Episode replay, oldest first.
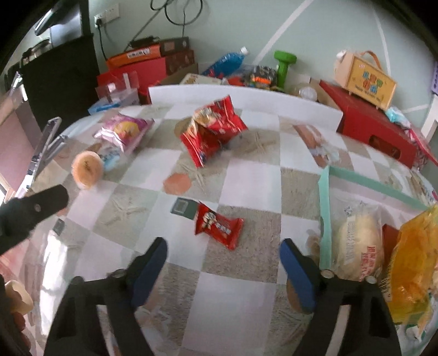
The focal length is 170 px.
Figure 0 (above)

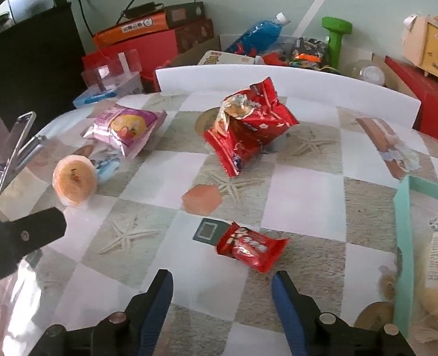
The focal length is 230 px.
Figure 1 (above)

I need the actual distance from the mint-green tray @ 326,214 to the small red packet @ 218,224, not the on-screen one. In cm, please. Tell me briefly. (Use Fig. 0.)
I get 9.5 centimetres.
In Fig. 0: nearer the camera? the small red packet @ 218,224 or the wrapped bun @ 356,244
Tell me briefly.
The wrapped bun, it seems.
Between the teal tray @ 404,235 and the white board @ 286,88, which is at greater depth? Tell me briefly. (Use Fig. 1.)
The white board is further.
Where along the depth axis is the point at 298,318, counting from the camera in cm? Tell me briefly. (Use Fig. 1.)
Close to 6.6 centimetres.
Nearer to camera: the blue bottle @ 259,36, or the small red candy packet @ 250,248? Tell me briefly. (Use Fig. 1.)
Looks like the small red candy packet.
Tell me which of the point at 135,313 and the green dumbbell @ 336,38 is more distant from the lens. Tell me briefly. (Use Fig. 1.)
The green dumbbell @ 336,38, it's more distant.
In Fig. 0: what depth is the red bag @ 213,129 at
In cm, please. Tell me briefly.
Looks like 16.6 centimetres.
